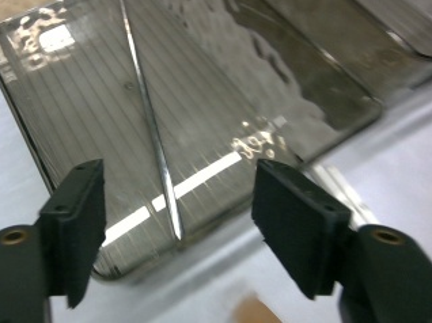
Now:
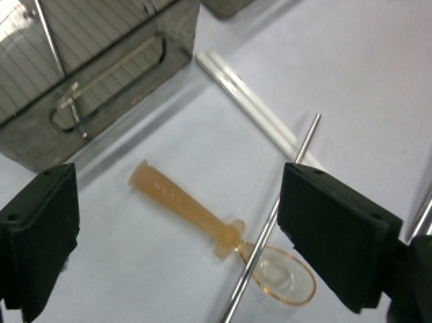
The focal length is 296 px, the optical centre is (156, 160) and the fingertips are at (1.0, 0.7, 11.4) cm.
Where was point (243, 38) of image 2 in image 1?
[365, 155]
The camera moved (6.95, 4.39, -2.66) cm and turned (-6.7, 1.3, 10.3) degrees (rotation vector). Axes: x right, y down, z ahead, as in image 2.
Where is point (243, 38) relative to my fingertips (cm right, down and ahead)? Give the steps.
In image 1: (365, 155)
Lens distortion: small
Corrected for the turn = (365, 155) rotated by (6.7, -1.3, -10.3) degrees = (351, 84)
Disparity in x = 351 - 243 = 108 px
Pixels from centre = 351 - 156 = 195 px
Depth = (focal length × move right - pixels from centre × move ahead) / disparity = (296 × 6.95 - 195 × (-2.66)) / 108 = (2057.2 - (-518.7)) / 108 = 2575.9 / 108 = 23.9 cm
Right of the camera = (x - centre x) × depth / focal length = (243 - 156) × 23.9 / 296 = 7.0 cm
Down from the camera = (y - centre y) × depth / focal length = (38 - 160) × 23.9 / 296 = -9.9 cm
Offset = (right, down, depth) - fingertips = (7.0, -9.9, 23.9) - (1.0, 0.7, 11.4) = (6.0, -10.6, 12.5) cm
Between the fingers? no
